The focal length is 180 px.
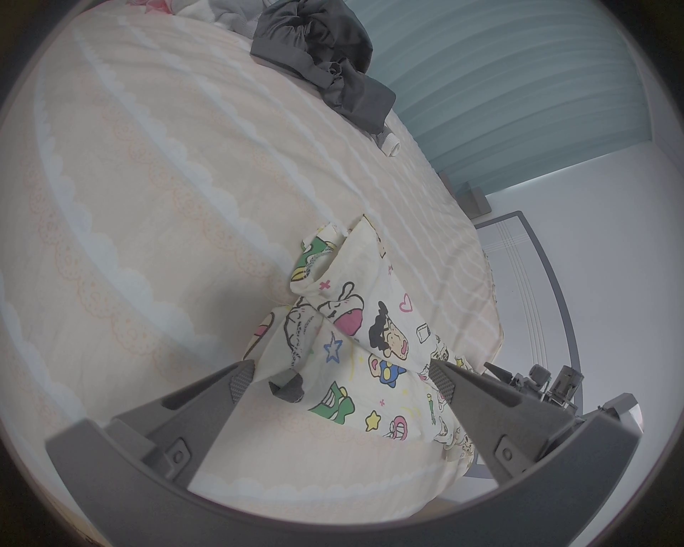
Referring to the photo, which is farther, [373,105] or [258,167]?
[373,105]

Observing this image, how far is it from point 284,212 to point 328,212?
53mm

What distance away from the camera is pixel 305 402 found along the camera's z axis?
0.108 meters

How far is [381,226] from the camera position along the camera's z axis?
10.18 inches

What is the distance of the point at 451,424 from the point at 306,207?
424mm

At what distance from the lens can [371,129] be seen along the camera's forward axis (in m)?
0.309

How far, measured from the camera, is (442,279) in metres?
0.401

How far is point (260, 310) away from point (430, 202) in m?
0.624

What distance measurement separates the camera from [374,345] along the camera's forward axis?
0.471ft

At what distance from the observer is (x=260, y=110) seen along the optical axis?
14.8cm

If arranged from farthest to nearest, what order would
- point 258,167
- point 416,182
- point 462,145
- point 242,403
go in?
point 462,145 > point 416,182 > point 258,167 > point 242,403

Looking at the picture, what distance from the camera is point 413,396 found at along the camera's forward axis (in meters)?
0.192

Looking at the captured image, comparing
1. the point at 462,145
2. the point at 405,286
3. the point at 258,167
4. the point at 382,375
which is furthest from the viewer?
the point at 462,145

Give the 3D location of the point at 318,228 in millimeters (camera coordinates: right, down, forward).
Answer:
(-22, -42, 170)

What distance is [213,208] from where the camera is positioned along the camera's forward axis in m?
0.105

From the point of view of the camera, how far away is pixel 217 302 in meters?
0.097

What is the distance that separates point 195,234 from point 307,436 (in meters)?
0.159

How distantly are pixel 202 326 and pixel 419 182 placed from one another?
0.641m

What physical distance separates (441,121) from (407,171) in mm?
988

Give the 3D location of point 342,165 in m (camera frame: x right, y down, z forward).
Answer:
(0.001, -0.145, 0.227)

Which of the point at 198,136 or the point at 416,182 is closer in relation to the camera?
the point at 198,136

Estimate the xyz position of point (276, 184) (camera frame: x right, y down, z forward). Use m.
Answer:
(-0.057, -0.078, 0.146)

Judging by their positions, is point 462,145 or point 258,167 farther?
point 462,145
